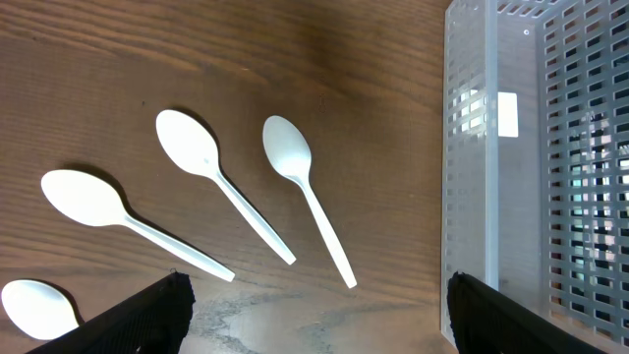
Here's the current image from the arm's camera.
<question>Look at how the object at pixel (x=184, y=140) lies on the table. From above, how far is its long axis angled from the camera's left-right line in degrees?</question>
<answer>45</answer>
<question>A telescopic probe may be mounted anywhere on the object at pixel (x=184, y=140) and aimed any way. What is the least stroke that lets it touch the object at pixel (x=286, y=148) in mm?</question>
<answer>28</answer>
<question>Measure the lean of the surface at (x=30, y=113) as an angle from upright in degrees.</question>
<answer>90</answer>
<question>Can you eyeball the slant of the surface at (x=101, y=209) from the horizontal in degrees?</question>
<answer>6</answer>
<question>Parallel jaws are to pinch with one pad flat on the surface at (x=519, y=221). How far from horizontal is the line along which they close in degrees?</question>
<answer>90</answer>
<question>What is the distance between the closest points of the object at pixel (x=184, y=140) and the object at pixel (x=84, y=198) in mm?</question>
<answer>38</answer>
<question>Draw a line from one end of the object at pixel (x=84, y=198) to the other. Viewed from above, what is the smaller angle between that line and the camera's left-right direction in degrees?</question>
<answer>23</answer>
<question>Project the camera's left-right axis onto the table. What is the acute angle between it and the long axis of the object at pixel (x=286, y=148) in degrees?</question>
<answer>63</answer>
